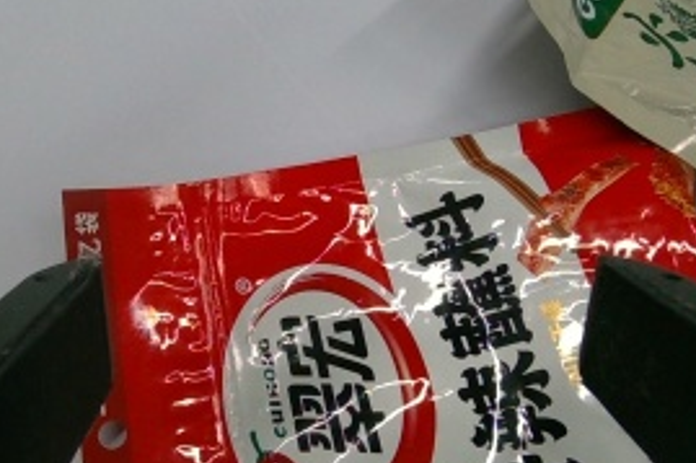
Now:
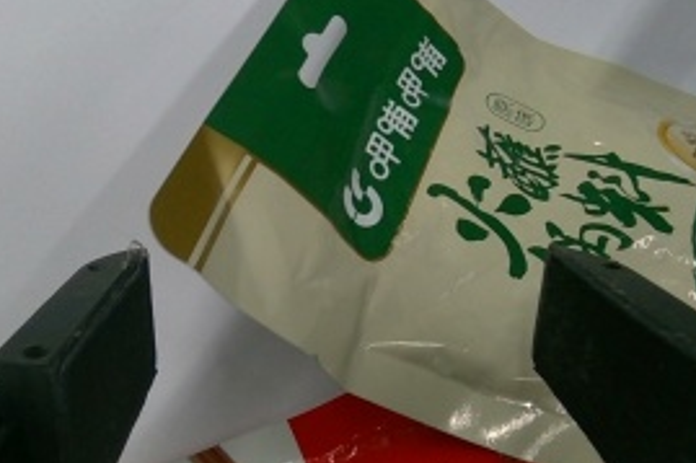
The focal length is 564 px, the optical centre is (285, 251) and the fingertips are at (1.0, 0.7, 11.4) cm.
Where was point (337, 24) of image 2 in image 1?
out of view
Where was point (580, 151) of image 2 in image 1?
out of view
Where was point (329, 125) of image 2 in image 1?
out of view
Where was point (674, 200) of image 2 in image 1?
out of view
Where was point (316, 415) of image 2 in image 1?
[537, 124]
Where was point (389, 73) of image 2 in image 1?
out of view
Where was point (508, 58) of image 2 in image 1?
out of view
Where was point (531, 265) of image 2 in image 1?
[687, 65]
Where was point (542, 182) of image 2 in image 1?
out of view
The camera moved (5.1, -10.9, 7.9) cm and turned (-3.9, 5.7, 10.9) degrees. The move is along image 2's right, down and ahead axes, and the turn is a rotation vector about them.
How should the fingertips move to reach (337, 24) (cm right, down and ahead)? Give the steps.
In image 1: out of view, so can't triangulate
Depth ≈ 13.1 cm
Right of the camera = (x - centre x) * depth / focal length = (337 - 285) * 13.1 / 564 = 1.2 cm
Down from the camera = (y - centre y) * depth / focal length = (24 - 251) * 13.1 / 564 = -5.3 cm
From the fingertips = (right, down, depth) - fingertips = (1.2, -5.3, 13.1) - (1.0, 0.7, 11.4) = (0.2, -6.0, 1.7) cm
Is that point where the fingertips would close? no
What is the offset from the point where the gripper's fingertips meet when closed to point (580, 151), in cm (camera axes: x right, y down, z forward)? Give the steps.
In image 1: out of view, so can't triangulate
Depth ≈ 14.7 cm
Right of the camera = (x - centre x) * depth / focal length = (580 - 285) * 14.7 / 564 = 7.7 cm
Down from the camera = (y - centre y) * depth / focal length = (151 - 251) * 14.7 / 564 = -2.6 cm
From the fingertips = (right, down, depth) - fingertips = (7.7, -2.6, 14.7) - (1.0, 0.7, 11.4) = (6.7, -3.3, 3.3) cm
Is that point where the fingertips would close? no
